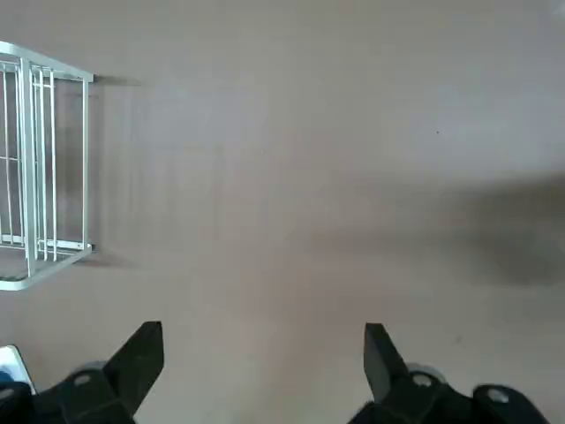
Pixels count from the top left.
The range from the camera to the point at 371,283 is 25.2 in.
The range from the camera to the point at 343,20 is 21.8 in.
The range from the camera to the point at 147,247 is 24.9 in.
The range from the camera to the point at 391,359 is 4.3 in.
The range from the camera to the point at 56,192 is 24.1 in.
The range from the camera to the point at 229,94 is 22.7 in.
